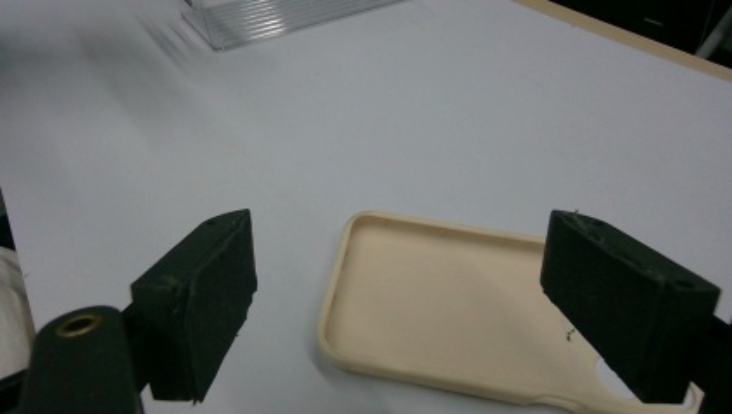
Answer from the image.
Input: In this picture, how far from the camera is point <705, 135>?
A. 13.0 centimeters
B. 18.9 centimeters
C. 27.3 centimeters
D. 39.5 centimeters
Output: C
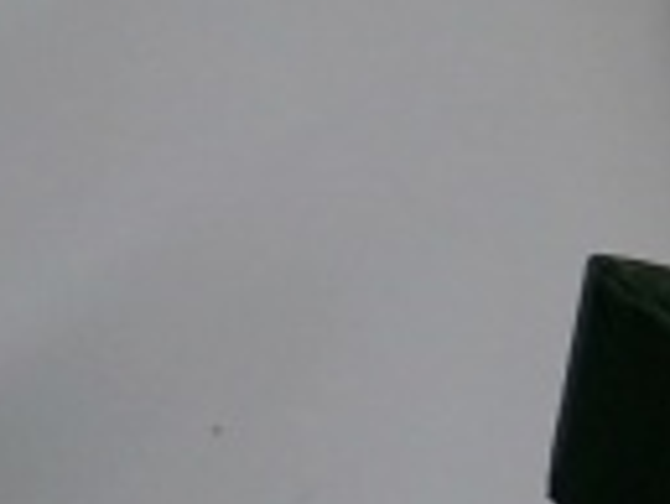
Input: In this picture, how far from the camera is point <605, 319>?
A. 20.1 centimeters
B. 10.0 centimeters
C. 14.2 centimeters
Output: B
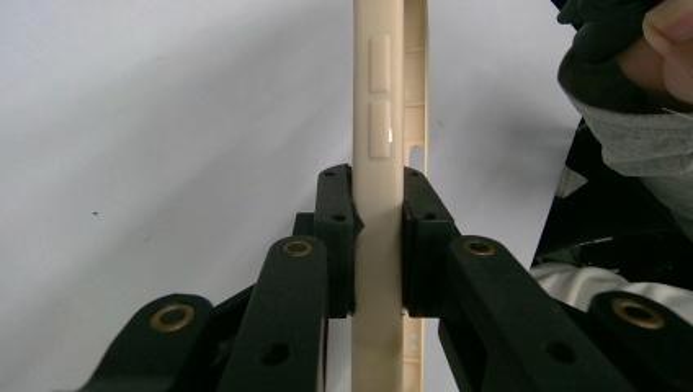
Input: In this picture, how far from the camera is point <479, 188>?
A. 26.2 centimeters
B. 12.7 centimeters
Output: A
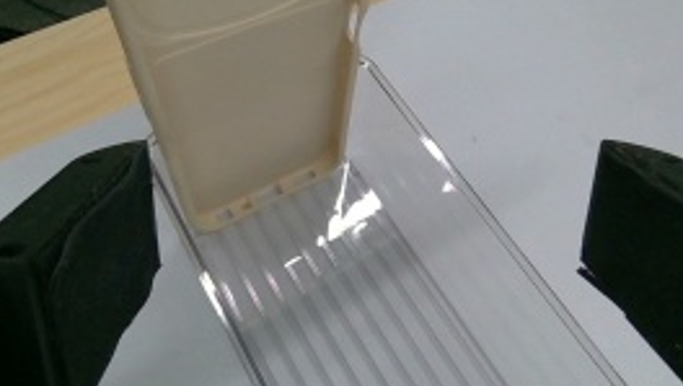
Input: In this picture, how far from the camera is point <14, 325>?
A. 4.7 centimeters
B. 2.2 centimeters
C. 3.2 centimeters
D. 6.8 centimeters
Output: D
